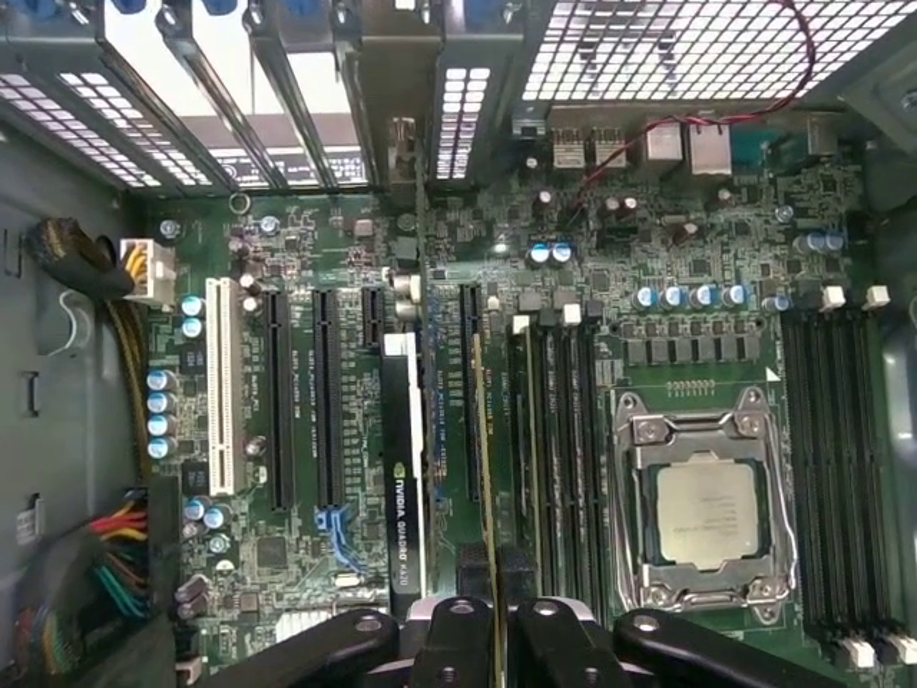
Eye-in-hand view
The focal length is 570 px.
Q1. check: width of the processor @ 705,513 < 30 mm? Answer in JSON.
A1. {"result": false}

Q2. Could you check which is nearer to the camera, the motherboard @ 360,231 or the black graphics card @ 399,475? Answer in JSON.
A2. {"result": "black graphics card"}

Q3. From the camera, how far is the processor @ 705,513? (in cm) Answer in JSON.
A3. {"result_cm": 23.9}

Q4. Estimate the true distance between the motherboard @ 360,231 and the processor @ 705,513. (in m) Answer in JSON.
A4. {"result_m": 0.189}

